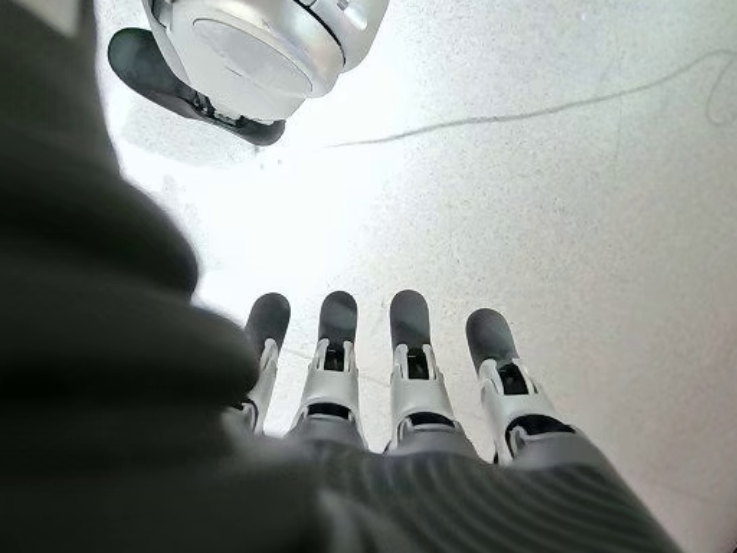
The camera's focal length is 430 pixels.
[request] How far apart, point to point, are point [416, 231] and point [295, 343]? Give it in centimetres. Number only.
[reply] 19.2
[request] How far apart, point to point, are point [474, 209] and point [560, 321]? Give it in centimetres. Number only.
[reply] 18.4
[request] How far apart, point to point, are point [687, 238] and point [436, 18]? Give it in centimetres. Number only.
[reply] 39.5
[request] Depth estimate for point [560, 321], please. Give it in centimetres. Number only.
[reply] 55.4
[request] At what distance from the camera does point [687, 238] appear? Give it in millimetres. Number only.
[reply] 551
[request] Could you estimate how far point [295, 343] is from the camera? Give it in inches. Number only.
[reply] 19.5
